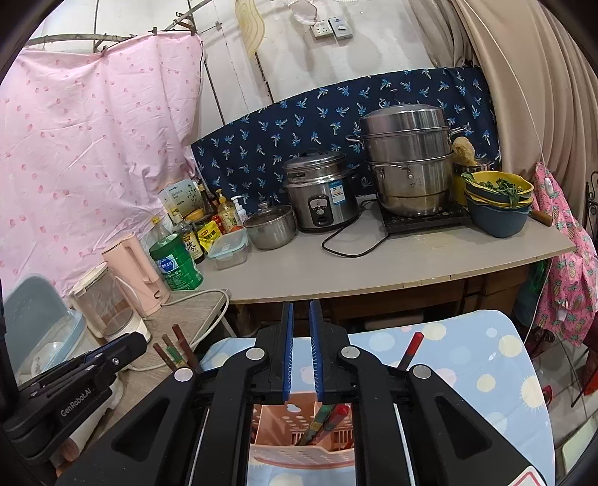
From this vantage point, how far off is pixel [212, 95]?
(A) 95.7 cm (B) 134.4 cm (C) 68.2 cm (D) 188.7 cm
A
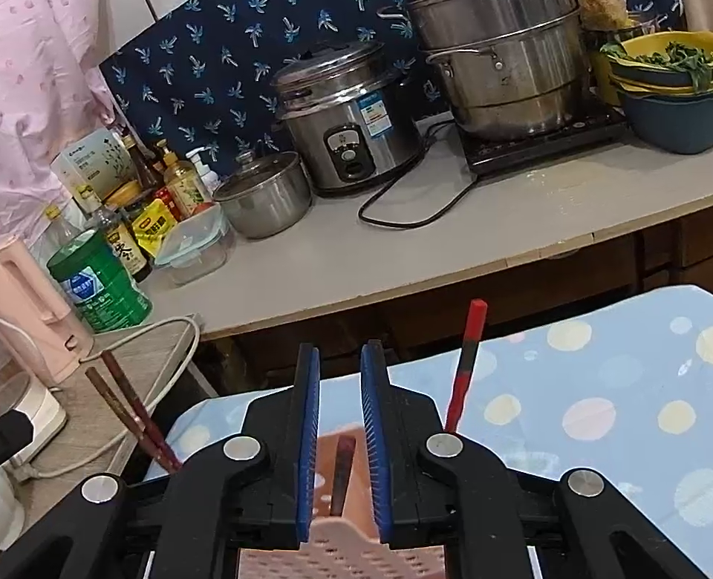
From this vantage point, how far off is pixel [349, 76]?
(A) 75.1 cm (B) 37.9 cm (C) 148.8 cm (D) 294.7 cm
A
